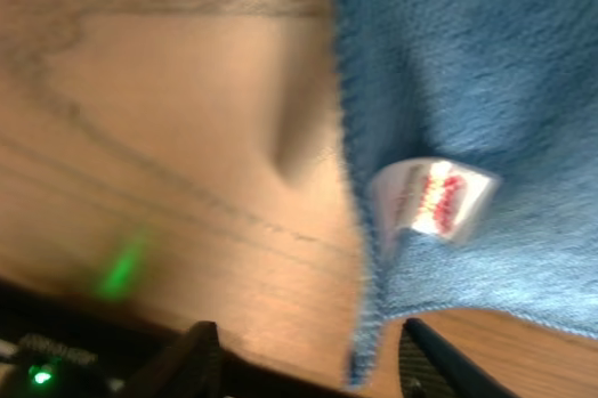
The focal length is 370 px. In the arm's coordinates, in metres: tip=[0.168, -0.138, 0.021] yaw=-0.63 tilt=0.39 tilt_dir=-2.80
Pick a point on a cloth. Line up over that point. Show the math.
Cloth: pixel (510, 87)
Spot straight below the gripper: (324, 235)
Error right in the picture ≈ 0.034 m
Error up in the picture ≈ 0.059 m
Picture right, in the arm's axes = (cos(yaw), sin(yaw)) = (cos(-0.63), sin(-0.63)) = (0.808, -0.589)
Picture up, in the arm's axes = (-sin(yaw), cos(yaw)) = (0.589, 0.808)
Move = error right × picture right + error up × picture up = 0.034 × (0.808, -0.589) + 0.059 × (0.589, 0.808) = (0.062, 0.028) m
Goal = tip + move = (0.168, -0.138) + (0.062, 0.028) = (0.230, -0.110) m
Distance to move = √(0.062² + 0.028²) = 0.068 m
Lined up before the move (within 0.02 m)? 0.068 ≥ 0.02, so no
